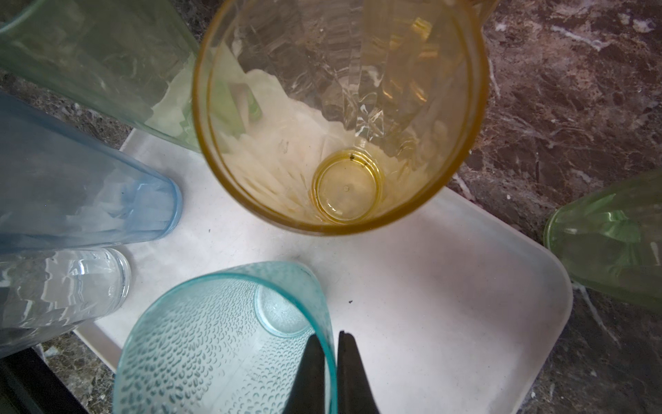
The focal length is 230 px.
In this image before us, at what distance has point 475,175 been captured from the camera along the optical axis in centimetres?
19.6

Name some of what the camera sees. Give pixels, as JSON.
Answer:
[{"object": "frosted teal glass", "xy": [214, 341]}]

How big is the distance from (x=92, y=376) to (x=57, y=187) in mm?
195

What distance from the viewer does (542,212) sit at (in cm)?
18.7

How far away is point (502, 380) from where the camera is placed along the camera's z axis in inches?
6.80

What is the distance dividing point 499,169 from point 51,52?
0.273 meters

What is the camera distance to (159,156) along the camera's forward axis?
0.228 m

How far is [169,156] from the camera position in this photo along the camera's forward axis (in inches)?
8.94

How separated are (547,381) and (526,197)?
0.130 meters

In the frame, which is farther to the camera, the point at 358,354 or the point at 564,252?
the point at 564,252

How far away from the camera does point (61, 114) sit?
253mm

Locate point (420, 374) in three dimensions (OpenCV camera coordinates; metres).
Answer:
(0.072, 0.116, 0.180)

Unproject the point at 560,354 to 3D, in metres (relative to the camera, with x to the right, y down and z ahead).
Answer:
(0.175, 0.098, 0.174)

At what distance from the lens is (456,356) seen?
17.9 cm

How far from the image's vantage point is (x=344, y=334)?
3.48 inches

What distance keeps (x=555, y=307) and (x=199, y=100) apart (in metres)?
0.247

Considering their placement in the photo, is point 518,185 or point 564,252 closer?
point 564,252

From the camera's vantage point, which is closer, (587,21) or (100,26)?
(100,26)
